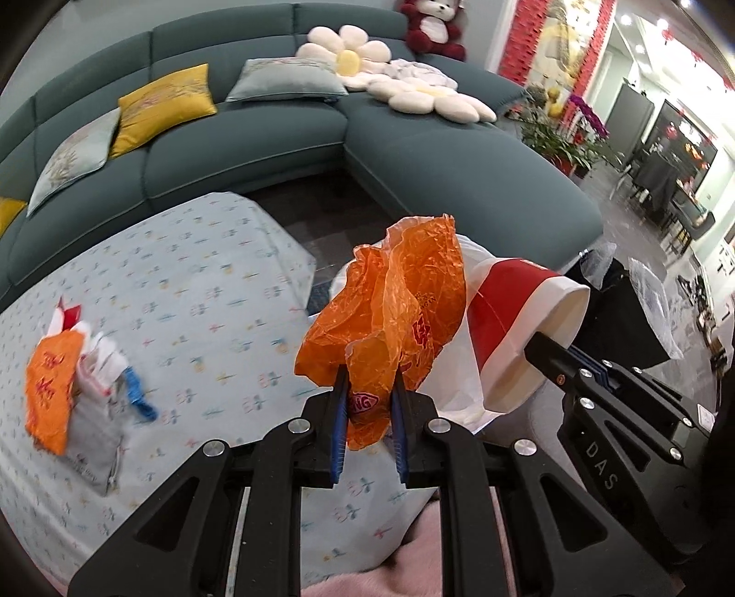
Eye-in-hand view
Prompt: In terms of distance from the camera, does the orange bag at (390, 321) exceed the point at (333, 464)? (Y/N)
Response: Y

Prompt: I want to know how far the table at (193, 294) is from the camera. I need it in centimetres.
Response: About 30.8 centimetres

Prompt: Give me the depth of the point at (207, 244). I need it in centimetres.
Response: About 35.8 centimetres

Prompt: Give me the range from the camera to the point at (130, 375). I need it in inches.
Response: About 8.7 inches

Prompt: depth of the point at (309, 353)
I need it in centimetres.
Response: About 11.8 centimetres

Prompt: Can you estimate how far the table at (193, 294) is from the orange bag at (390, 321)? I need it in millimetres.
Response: About 302 millimetres

